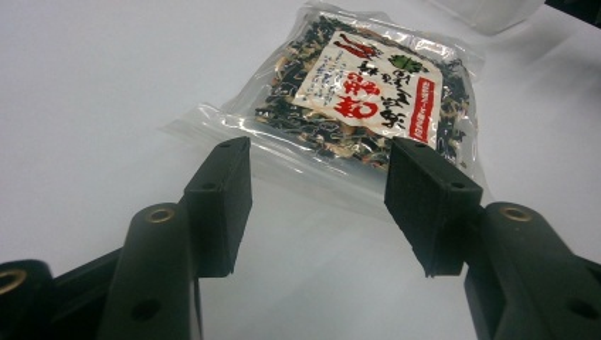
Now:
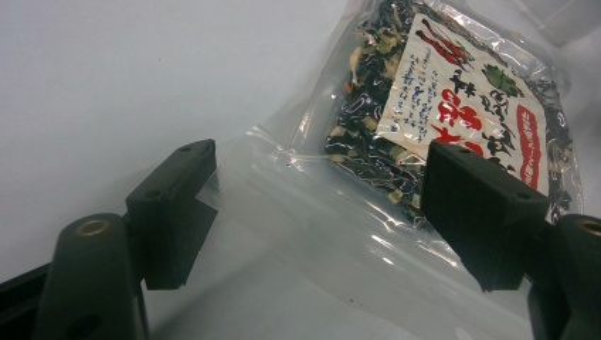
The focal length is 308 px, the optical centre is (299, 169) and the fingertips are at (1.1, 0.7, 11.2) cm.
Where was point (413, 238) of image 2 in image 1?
[315, 159]
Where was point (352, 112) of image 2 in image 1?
[274, 94]
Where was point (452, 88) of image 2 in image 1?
[357, 72]
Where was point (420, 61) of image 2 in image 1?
[333, 59]
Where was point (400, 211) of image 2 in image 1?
[307, 144]
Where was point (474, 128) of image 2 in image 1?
[373, 94]
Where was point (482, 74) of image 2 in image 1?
[388, 61]
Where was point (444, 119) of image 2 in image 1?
[349, 91]
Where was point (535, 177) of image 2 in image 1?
[426, 121]
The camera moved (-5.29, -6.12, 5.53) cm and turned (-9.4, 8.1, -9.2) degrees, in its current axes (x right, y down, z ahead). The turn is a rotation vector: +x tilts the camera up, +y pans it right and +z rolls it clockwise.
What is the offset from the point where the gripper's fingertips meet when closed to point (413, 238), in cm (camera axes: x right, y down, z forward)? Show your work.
In image 1: (315, 159)
Lens distortion: small
Corrected for the turn = (315, 159) rotated by (9.4, -8.1, 9.2) degrees = (277, 107)
Disparity in x = 277 - 413 = -136 px
Pixels from centre = 277 - 299 = -22 px
Depth = (focal length * move right - pixels from centre * move ahead) / disparity = (308 * (-5.29) - (-22) * 5.53) / (-136) = (-1629.32 - (-121.66)) / (-136) = -1507.66 / (-136) = 11.1 cm
Right of the camera = (x - centre x) * depth / focal length = (413 - 299) * 11.1 / 308 = 4.1 cm
Down from the camera = (y - centre y) * depth / focal length = (238 - 169) * 11.1 / 308 = 2.5 cm
Offset = (right, down, depth) - fingertips = (4.1, 2.5, 11.1) - (1.1, 0.7, 11.2) = (3.0, 1.8, -0.1) cm
Between the fingers? maybe
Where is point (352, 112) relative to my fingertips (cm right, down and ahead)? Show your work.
In image 1: (274, 94)
Lens distortion: small
Corrected for the turn = (274, 94) rotated by (9.4, -8.1, 9.2) degrees = (244, 29)
Disparity in x = 244 - 352 = -108 px
Pixels from centre = 244 - 299 = -55 px
Depth = (focal length * move right - pixels from centre * move ahead) / disparity = (308 * (-5.29) - (-55) * 5.53) / (-108) = (-1629.32 - (-304.15)) / (-108) = -1325.17 / (-108) = 12.3 cm
Right of the camera = (x - centre x) * depth / focal length = (352 - 299) * 12.3 / 308 = 2.1 cm
Down from the camera = (y - centre y) * depth / focal length = (112 - 169) * 12.3 / 308 = -2.3 cm
Offset = (right, down, depth) - fingertips = (2.1, -2.3, 12.3) - (1.1, 0.7, 11.2) = (1.0, -3.0, 1.1) cm
Between the fingers? no
